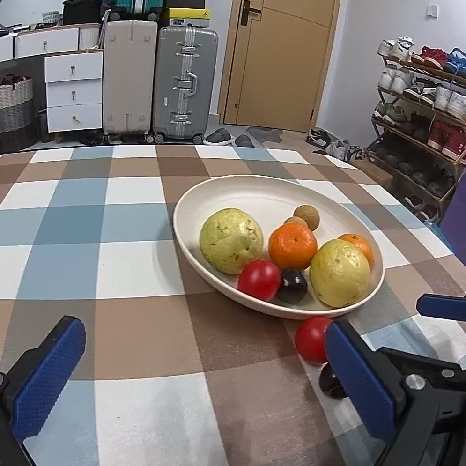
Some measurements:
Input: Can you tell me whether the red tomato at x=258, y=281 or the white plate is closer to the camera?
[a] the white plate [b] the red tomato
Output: b
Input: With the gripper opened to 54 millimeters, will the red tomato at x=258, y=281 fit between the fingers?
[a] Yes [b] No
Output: a
